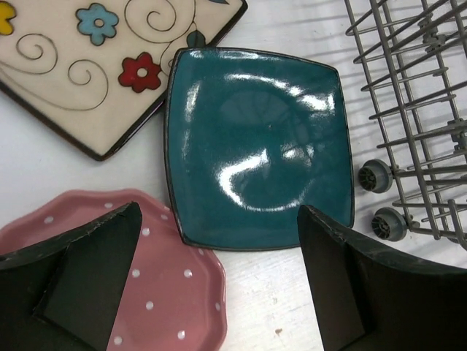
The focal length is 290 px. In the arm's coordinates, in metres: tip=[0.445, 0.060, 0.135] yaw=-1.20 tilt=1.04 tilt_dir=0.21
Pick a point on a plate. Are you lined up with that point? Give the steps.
Plate: at (257, 146)
Where the gripper would land if lowered vertically: (193, 212)
Gap right in the image ~ 0.060 m
Gap up in the image ~ 0.063 m
Image right, in the arm's axes = (cos(yaw), sin(yaw)) = (cos(-1.20), sin(-1.20)) = (0.362, -0.932)
Image up, in the arm's axes = (-sin(yaw), cos(yaw)) = (0.932, 0.362)
Move = gap right * image right + gap up * image up = 0.060 * (0.362, -0.932) + 0.063 * (0.932, 0.362) = (0.080, -0.033) m
Target = tip + move = (0.445, 0.060) + (0.080, -0.033) = (0.525, 0.027) m
Length of the move = sqrt(0.080**2 + (-0.033)**2) = 0.087 m
Lined up (within 0.02 m)? 0.087 >= 0.02, so no
